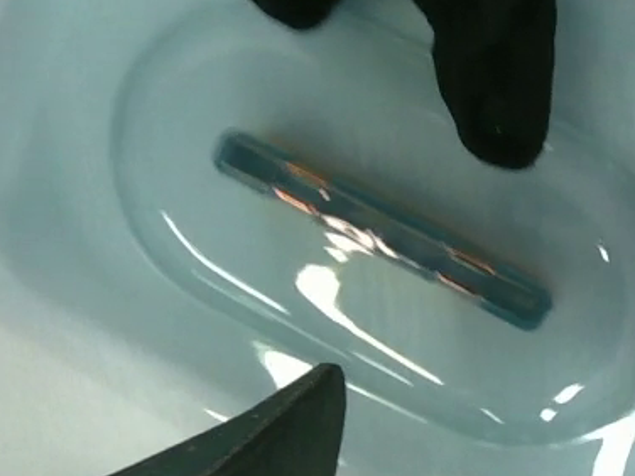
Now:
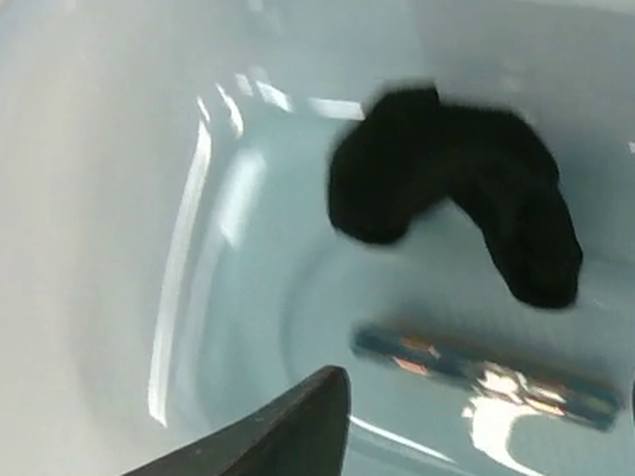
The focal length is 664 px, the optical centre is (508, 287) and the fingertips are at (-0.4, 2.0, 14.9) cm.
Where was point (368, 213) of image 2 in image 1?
out of view
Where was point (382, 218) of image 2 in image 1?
out of view
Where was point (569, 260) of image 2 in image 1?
[544, 109]
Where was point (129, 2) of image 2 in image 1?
out of view
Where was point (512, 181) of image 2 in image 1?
out of view
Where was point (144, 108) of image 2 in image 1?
out of view
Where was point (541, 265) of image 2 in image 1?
[505, 105]
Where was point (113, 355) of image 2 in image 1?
out of view
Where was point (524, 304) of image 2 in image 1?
[467, 154]
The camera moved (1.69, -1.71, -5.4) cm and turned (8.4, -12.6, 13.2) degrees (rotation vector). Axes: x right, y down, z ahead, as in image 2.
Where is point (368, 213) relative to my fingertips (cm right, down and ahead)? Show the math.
In image 1: out of view, so can't triangulate
Depth ≈ 22.6 cm
Right of the camera = (x − centre x) × depth / focal length = (368 − 508) × 22.6 / 664 = -4.8 cm
Down from the camera = (y − centre y) × depth / focal length = (213 − 287) × 22.6 / 664 = -2.5 cm
Offset = (right, down, depth) − fingertips = (-4.8, -2.5, 22.6) − (-0.4, 2.0, 14.9) = (-4.4, -4.5, 7.7) cm
Between the fingers? no
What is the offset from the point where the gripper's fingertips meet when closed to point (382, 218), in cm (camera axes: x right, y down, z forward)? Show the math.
In image 1: out of view, so can't triangulate
Depth ≈ 22.7 cm
Right of the camera = (x − centre x) × depth / focal length = (382 − 508) × 22.7 / 664 = -4.3 cm
Down from the camera = (y − centre y) × depth / focal length = (218 − 287) × 22.7 / 664 = -2.4 cm
Offset = (right, down, depth) − fingertips = (-4.3, -2.4, 22.7) − (-0.4, 2.0, 14.9) = (-3.9, -4.4, 7.8) cm
Between the fingers? no
